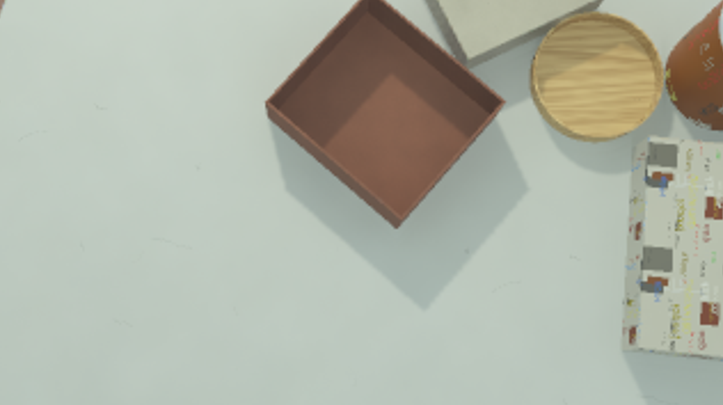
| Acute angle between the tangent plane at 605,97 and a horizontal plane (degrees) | 0 |
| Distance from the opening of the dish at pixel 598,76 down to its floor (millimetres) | 14 |
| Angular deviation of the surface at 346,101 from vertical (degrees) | 90 |
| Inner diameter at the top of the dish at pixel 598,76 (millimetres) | 84 |
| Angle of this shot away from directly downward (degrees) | 10 |
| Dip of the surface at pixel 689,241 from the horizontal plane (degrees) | 0 |
